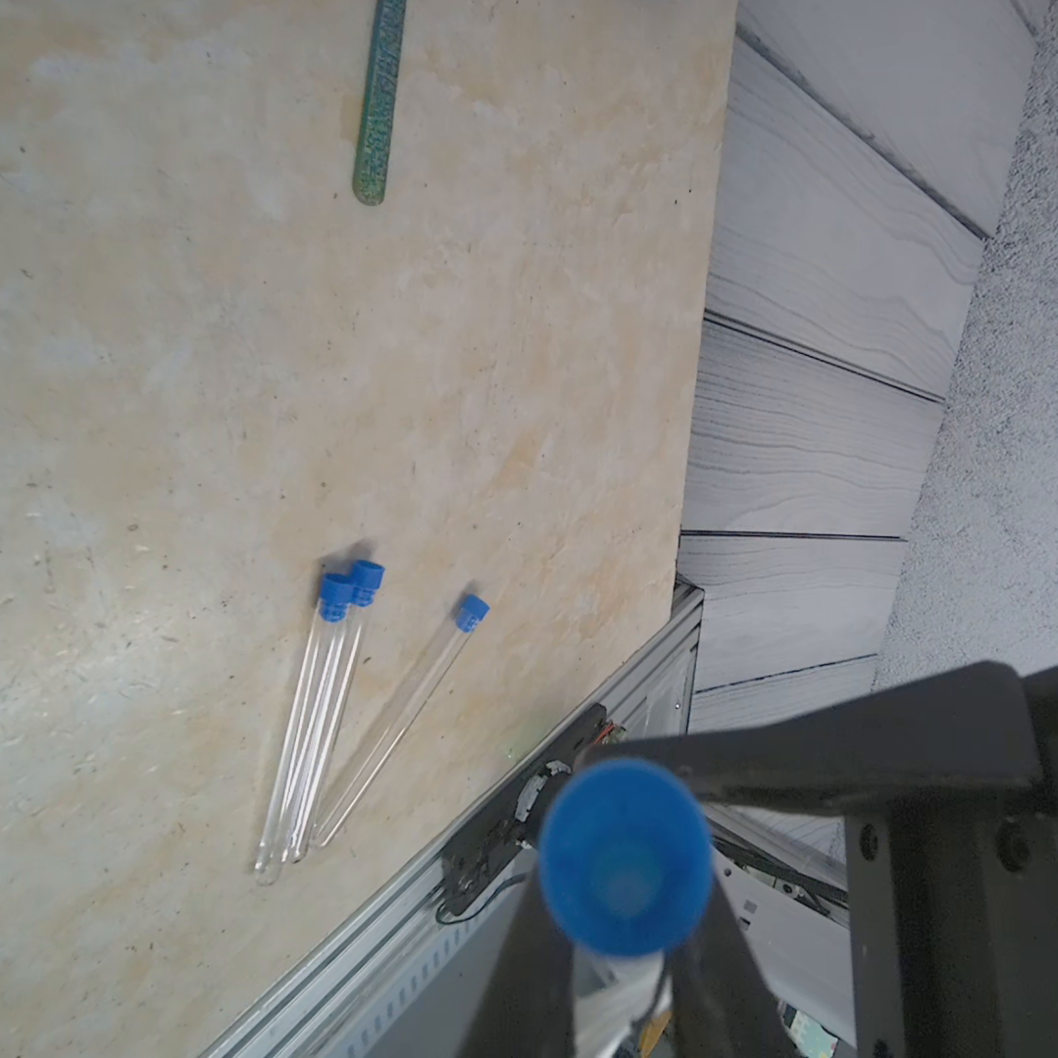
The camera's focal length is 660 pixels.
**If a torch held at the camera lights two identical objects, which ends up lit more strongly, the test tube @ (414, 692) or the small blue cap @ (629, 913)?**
the small blue cap

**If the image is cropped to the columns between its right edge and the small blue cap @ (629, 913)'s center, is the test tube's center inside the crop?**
no

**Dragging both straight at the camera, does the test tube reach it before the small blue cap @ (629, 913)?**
no

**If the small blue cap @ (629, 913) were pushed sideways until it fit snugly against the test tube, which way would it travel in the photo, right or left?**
left

